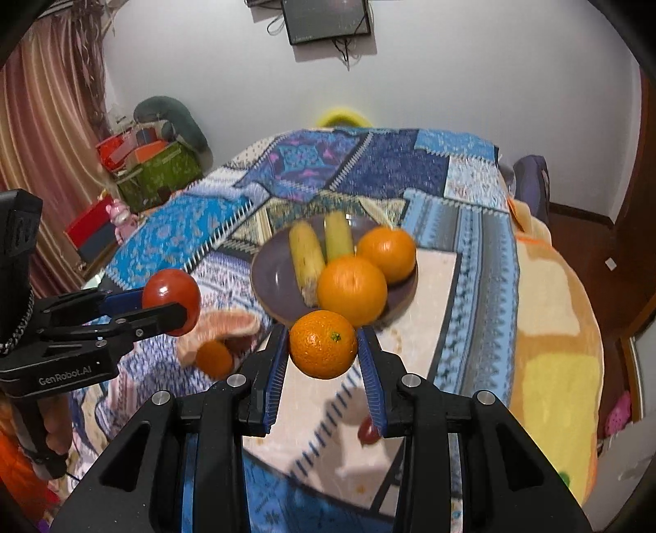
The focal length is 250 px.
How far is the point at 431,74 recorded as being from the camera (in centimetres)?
86.8

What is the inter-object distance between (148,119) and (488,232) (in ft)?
6.04

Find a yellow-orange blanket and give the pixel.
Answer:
(549,328)

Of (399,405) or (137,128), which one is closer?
(399,405)

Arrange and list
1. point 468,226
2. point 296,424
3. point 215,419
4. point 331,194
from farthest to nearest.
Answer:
1. point 331,194
2. point 468,226
3. point 296,424
4. point 215,419

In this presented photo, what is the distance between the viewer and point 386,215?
1.247 feet

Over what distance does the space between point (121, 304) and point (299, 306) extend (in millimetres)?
178

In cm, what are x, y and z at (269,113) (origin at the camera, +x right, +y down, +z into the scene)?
(-29.2, -90.2, 122.5)

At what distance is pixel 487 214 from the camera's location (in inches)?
13.47

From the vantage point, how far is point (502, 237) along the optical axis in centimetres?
29.2

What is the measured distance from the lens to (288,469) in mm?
157

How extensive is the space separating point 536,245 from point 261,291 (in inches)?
15.07

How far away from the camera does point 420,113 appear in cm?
104.4

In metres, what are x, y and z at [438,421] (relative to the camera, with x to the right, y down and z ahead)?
(0.031, 0.039, 0.053)

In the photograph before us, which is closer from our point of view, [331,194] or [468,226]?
[468,226]

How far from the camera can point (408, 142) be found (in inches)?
19.73

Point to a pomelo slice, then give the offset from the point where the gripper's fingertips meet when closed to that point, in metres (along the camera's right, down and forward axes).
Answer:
(221,324), offset (-0.106, 0.020, 0.124)

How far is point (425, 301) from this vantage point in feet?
0.84

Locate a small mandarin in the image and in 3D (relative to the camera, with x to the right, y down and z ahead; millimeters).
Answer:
[322, 343], at (1, 31, 105)

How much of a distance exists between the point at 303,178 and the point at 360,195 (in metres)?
0.13
